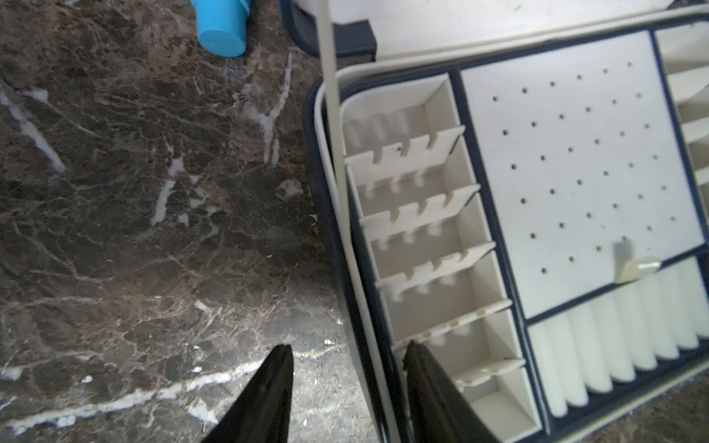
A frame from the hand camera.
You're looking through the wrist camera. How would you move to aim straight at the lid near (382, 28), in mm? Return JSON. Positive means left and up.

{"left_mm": -13, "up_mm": 105}

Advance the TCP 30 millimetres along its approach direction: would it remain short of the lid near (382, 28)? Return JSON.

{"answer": true}

